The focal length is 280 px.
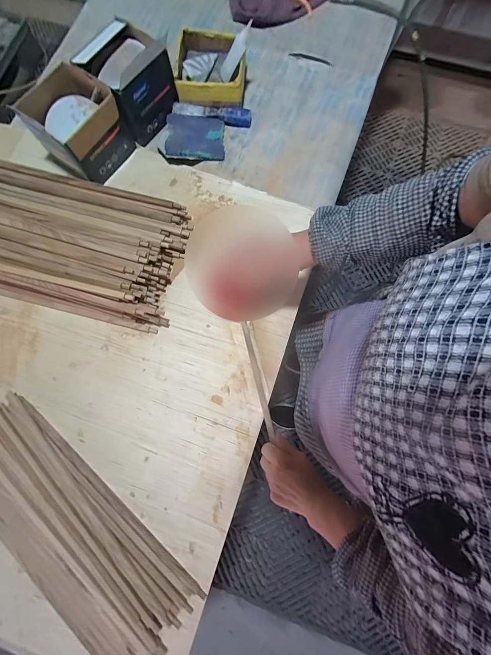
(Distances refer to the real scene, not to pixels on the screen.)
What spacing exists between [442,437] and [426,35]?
1.83 meters

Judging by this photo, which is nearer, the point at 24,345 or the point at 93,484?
the point at 93,484

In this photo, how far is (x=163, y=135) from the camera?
590 millimetres

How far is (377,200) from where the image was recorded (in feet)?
1.06

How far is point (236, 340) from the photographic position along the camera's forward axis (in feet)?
1.66

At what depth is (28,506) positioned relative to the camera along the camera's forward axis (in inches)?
17.36

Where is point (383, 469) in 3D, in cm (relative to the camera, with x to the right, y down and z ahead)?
(10.4, 10.7, 20.9)

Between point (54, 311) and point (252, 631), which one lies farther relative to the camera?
point (252, 631)

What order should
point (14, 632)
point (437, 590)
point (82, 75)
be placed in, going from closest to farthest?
point (437, 590) < point (14, 632) < point (82, 75)

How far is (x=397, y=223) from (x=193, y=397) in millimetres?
399

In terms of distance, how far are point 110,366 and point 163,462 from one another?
194 mm

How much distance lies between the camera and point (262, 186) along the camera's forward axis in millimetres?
575

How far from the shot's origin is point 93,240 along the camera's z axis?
49.0 cm

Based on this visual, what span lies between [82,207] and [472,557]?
0.67m

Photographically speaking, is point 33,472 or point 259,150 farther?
point 259,150

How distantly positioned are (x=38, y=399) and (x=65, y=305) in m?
0.17

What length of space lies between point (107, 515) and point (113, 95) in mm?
716

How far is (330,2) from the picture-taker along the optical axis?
25.82 inches

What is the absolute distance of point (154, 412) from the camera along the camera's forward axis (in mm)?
488

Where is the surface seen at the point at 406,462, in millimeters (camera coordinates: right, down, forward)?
(111, 93, 191)

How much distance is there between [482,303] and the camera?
0.546 ft

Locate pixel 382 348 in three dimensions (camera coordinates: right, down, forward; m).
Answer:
(0.112, 0.017, 0.225)

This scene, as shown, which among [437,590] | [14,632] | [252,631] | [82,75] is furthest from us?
[252,631]
